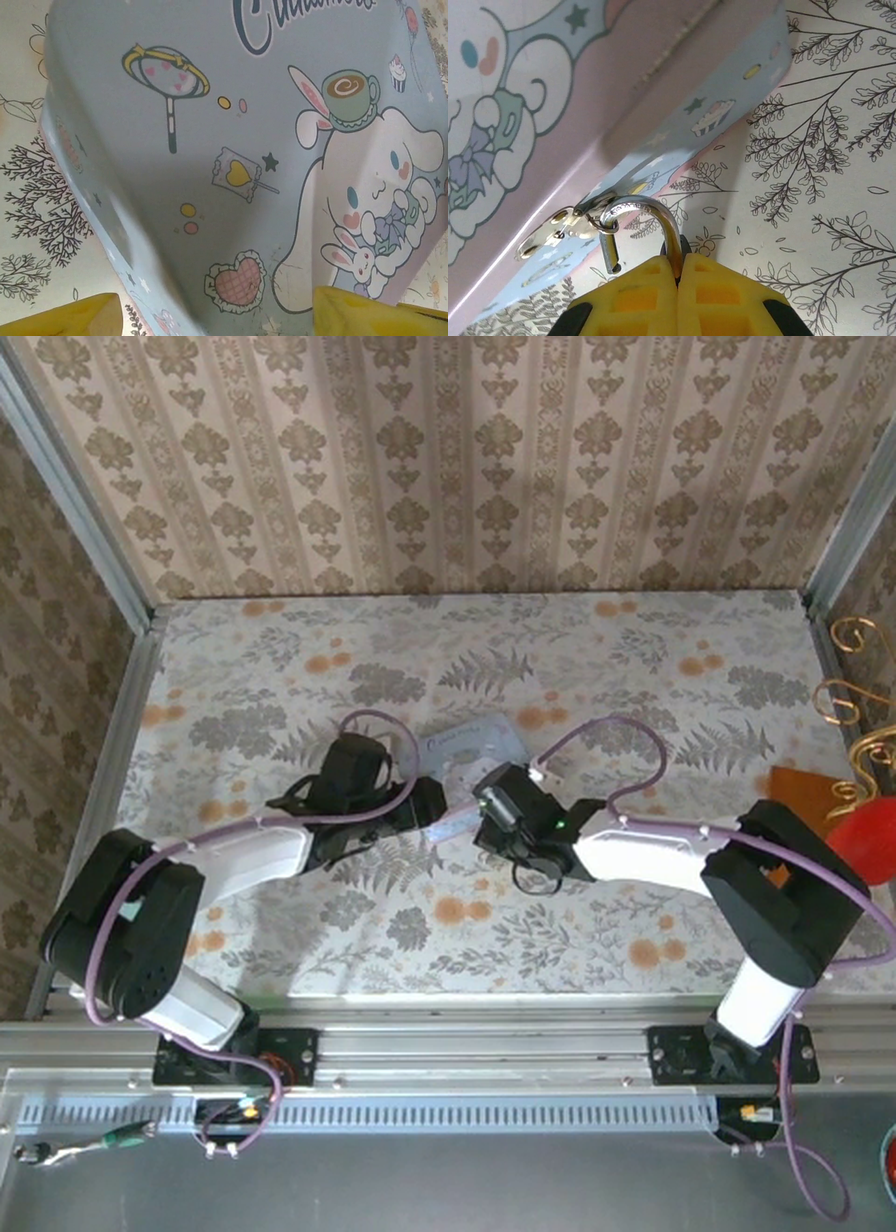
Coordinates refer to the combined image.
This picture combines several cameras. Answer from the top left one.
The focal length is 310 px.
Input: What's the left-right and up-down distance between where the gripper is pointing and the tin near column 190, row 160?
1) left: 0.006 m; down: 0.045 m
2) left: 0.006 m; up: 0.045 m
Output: 2
